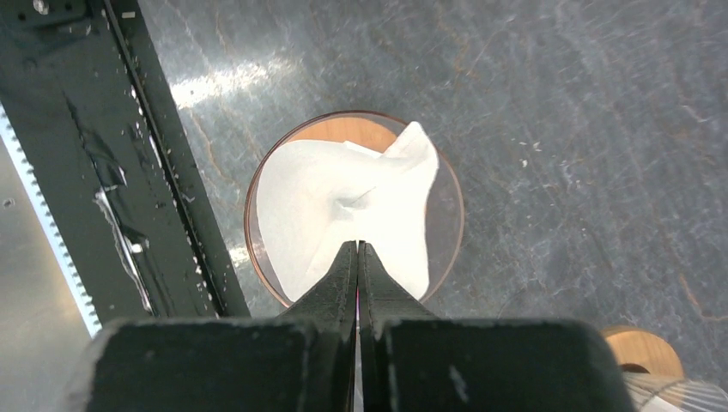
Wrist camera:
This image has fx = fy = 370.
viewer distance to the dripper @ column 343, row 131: 25.6 centimetres
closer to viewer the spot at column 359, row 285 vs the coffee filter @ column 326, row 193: the spot at column 359, row 285
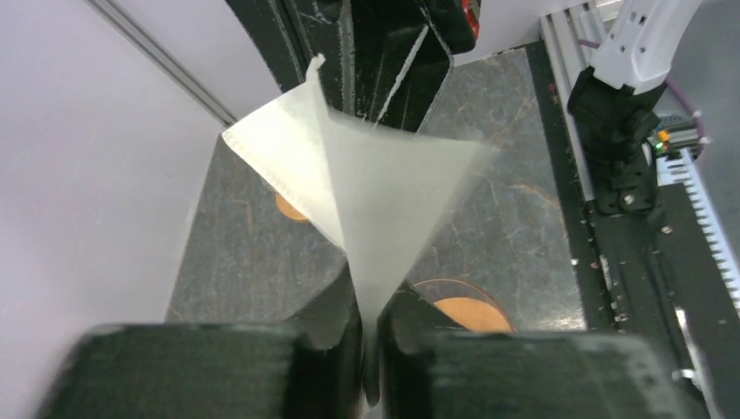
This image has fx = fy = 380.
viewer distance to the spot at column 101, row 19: 68.2 centimetres
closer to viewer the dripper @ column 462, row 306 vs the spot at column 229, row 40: the dripper @ column 462, row 306
